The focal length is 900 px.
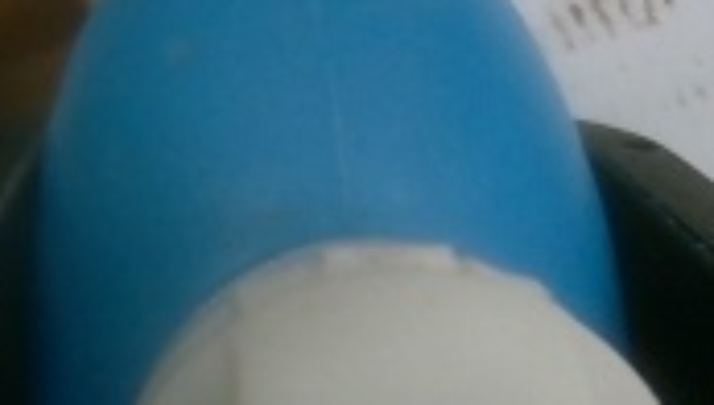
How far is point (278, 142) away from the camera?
7.7cm

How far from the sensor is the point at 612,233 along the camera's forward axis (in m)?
0.097

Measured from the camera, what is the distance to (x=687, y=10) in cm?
46.8

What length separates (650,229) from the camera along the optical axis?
3.59 inches
